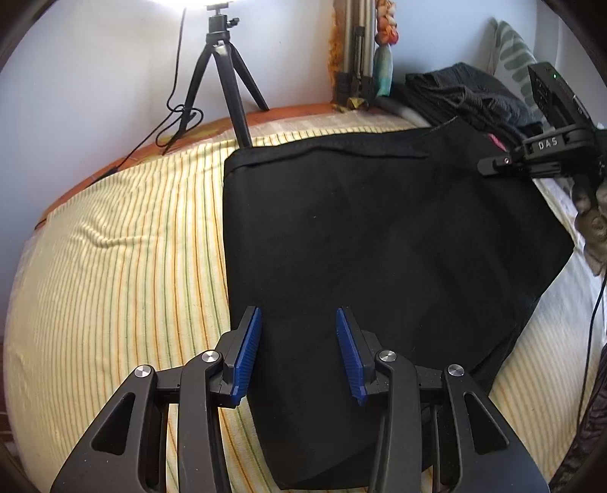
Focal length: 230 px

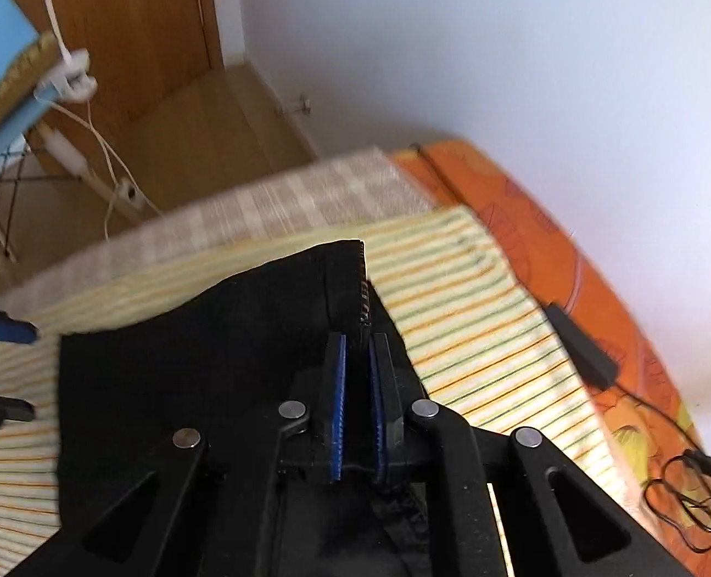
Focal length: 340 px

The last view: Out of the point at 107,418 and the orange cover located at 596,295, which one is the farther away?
Farther: the orange cover located at 596,295
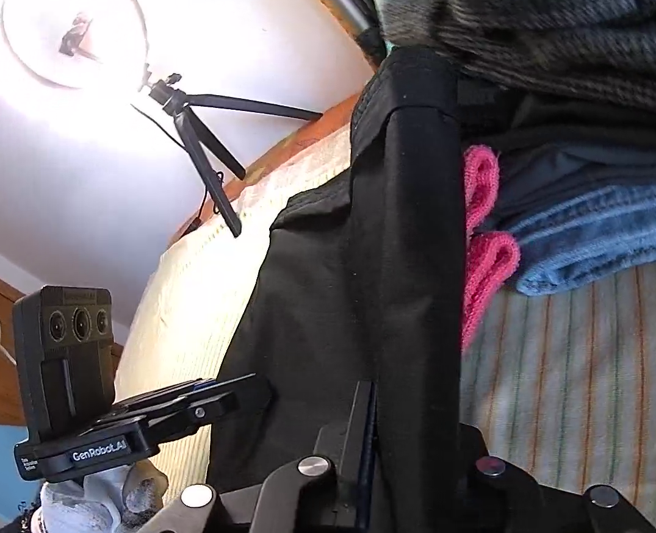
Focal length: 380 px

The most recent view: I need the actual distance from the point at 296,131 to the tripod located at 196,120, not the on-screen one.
It's about 13.1 cm.
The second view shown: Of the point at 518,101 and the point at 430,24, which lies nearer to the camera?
the point at 518,101
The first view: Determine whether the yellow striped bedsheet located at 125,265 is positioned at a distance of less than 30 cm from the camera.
yes
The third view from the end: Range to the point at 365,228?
The depth is 15.3 cm.
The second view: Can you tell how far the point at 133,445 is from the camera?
It's about 13.4 cm away.
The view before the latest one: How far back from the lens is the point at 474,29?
It's 19.5 cm away.
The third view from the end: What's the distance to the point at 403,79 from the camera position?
Somewhere near 38.0 cm.
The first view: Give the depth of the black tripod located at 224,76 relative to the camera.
The camera is 21.3 cm from the black tripod located at 224,76.
